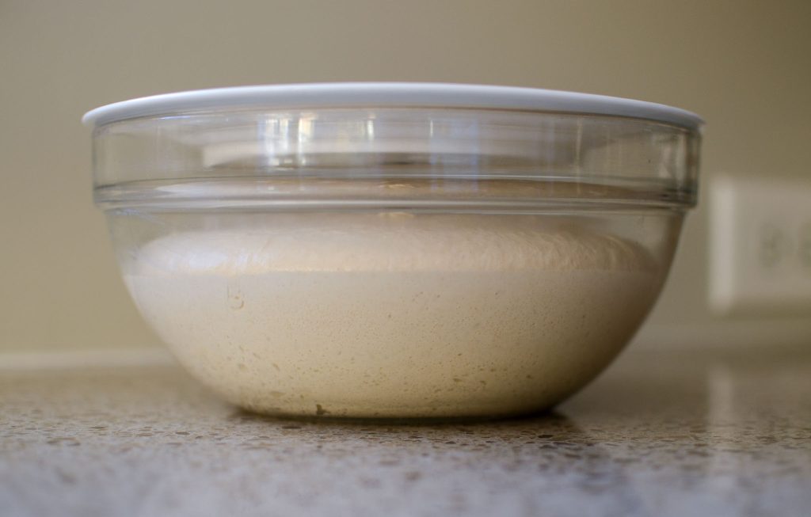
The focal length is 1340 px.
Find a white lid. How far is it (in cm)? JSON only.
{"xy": [394, 97], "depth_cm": 49.3}
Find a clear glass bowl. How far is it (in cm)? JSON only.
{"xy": [392, 239], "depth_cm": 50.4}
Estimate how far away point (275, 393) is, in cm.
53.6
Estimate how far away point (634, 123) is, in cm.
53.1
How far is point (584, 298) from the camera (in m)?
0.529
